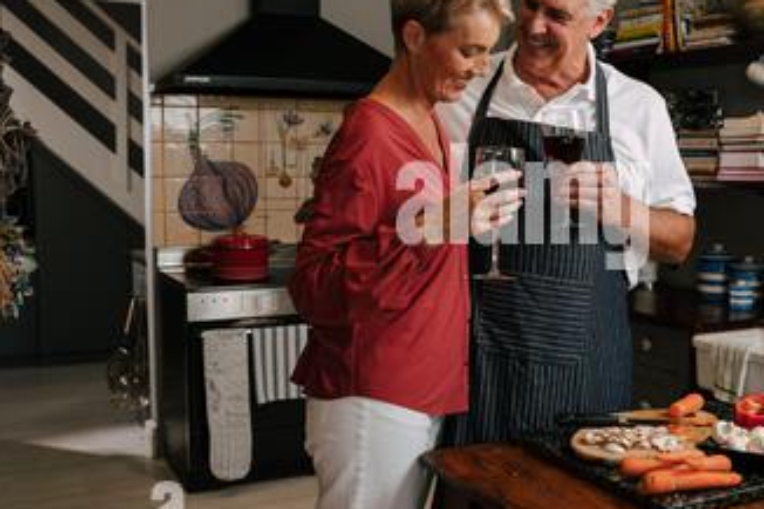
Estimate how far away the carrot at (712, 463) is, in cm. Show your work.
Edge pixels: (687, 463), (731, 463)
Actual size ≈ 6.2 cm
Apparent size = 731 − 687 = 44 px
Focal length ≈ 990 px
Depth = focal length × actual size ÷ apparent size = 990 × 6.2 ÷ 44 = 139.5 cm
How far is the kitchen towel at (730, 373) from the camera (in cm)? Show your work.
Edge pixels: (737, 346), (727, 401)
Actual size ≈ 17.6 cm
Apparent size = √((737 − 727)² + (401 − 346)²) = 56 px
Depth = focal length × actual size ÷ apparent size = 990 × 17.6 ÷ 56 = 311.1 cm
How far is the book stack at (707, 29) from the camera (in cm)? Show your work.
Edge pixels: (683, 36), (736, 30)
Actual size ≈ 19.2 cm
Apparent size = √((736 − 683)² + (36 − 30)²) = 53 px
Depth = focal length × actual size ÷ apparent size = 990 × 19.2 ÷ 53 = 358.6 cm
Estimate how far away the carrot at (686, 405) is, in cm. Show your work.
Edge pixels: (670, 417), (704, 397)
Actual size ≈ 6.7 cm
Apparent size = √((704 − 670)² + (417 − 397)²) = 39 px
Depth = focal length × actual size ÷ apparent size = 990 × 6.7 ÷ 39 = 170.1 cm
